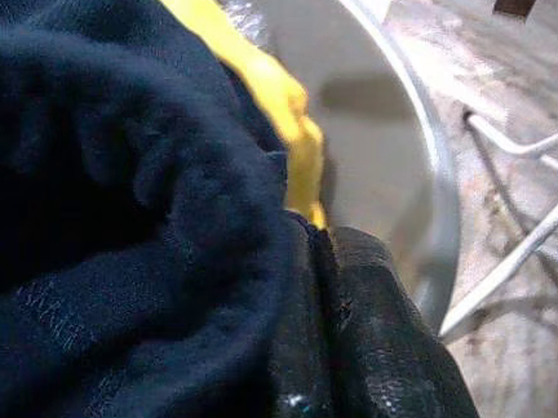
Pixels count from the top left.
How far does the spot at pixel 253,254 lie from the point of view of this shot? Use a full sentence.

The spot at pixel 253,254 is at a depth of 6.5 centimetres.

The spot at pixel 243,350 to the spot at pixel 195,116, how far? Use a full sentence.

A string stretched from the spot at pixel 243,350 to the spot at pixel 195,116 would measure 3.0 centimetres.

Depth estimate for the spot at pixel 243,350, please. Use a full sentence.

The spot at pixel 243,350 appears at a camera distance of 5.9 centimetres.

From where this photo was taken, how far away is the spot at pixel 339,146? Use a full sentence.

The estimated depth of the spot at pixel 339,146 from the camera is 26.7 centimetres.

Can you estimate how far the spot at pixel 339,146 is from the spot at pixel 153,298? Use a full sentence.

Going straight from the spot at pixel 153,298 to the spot at pixel 339,146 covers 19.5 centimetres.

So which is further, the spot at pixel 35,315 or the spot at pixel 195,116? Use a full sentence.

Of the spot at pixel 35,315 and the spot at pixel 195,116, the camera is farther from the spot at pixel 35,315.

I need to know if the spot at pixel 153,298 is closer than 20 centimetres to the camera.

Yes.

